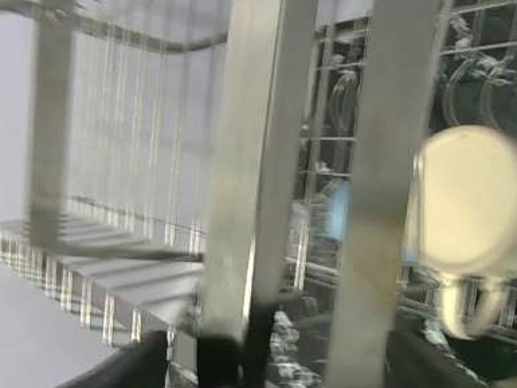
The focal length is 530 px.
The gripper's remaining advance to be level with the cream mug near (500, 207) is 0.165 m.
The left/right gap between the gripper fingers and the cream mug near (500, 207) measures 0.140 m right.
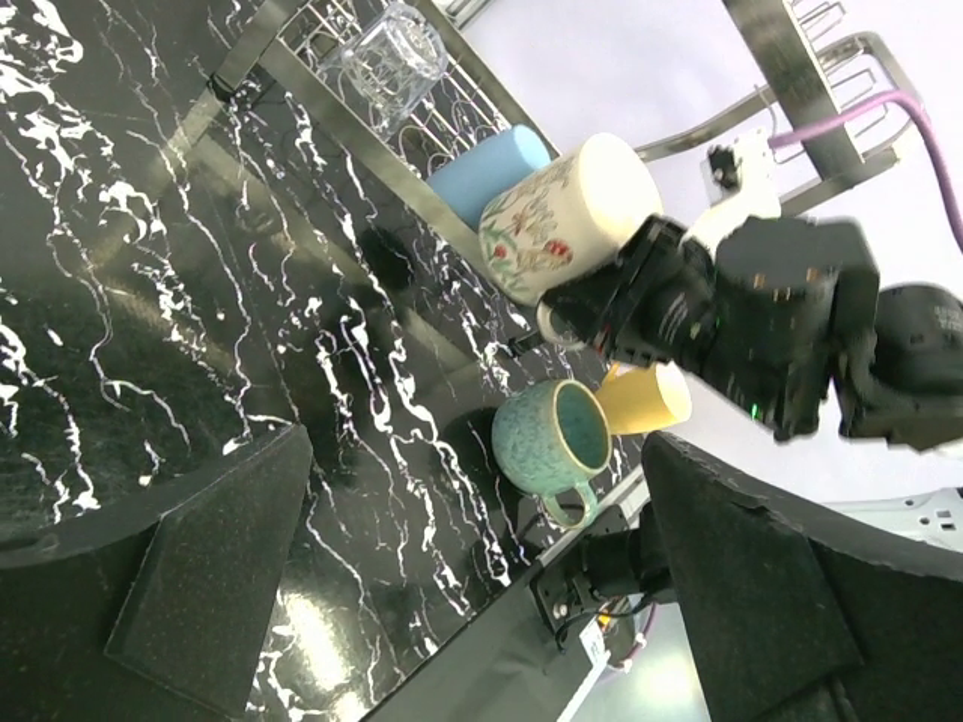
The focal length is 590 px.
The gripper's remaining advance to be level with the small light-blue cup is 0.384 m.
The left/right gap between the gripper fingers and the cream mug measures 0.064 m right.
